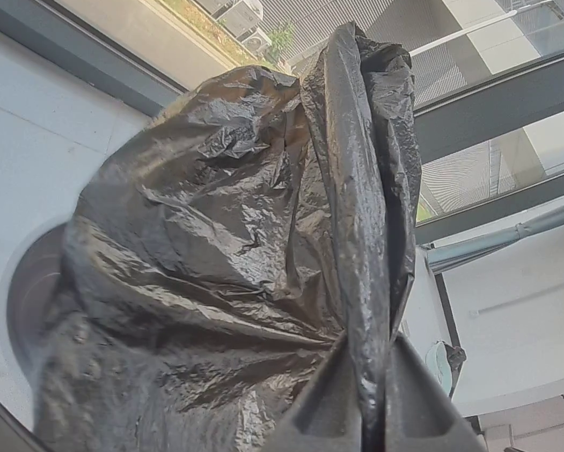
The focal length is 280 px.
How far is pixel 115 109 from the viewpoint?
564mm

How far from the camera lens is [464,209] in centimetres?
178.3

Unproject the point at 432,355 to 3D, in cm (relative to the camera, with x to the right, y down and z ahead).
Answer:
(100.6, 96.2, 171.5)

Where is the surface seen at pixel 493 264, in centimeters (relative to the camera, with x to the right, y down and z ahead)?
(222.8, 49.6, 244.4)

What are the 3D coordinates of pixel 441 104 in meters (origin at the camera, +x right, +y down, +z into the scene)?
(0.496, -0.387, 0.731)

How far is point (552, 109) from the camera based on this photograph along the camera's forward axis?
1.728 feet

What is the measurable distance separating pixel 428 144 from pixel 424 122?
0.079 metres

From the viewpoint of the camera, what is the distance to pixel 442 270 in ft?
8.491

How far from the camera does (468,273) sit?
258.3 cm

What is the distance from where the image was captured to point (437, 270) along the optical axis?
8.521ft

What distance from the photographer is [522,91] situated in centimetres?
55.7

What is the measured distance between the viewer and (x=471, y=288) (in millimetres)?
2530

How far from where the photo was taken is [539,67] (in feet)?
1.701
